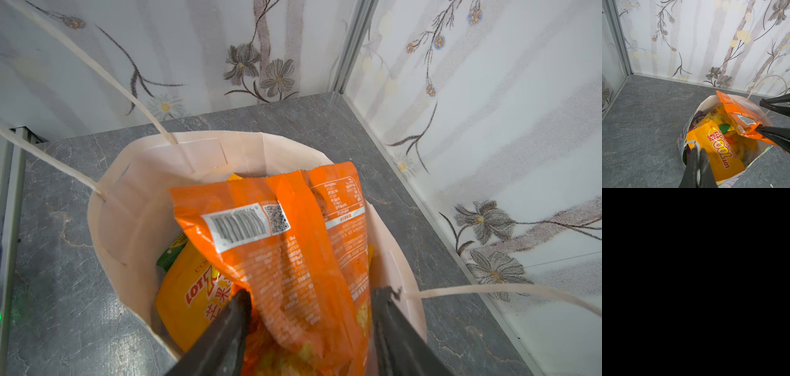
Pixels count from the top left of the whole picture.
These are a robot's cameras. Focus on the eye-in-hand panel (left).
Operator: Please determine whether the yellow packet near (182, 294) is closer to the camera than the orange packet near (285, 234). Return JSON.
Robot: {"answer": false}
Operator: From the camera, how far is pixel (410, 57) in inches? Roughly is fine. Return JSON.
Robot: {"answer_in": 18}
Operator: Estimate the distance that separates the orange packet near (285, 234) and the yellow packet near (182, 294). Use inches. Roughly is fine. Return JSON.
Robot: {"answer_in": 4}
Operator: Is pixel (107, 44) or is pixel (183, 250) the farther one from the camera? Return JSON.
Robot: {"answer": "pixel (107, 44)"}
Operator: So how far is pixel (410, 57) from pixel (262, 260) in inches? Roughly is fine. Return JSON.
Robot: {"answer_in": 21}
